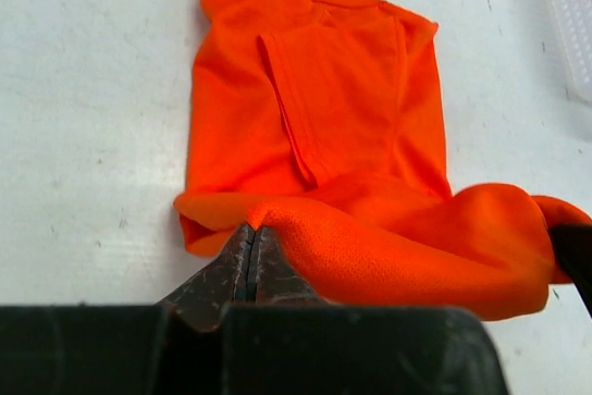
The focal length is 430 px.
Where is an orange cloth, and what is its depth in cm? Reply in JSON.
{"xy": [318, 140], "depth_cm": 33.1}
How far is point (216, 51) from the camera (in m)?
0.322
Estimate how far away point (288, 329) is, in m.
0.034
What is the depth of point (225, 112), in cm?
31.7
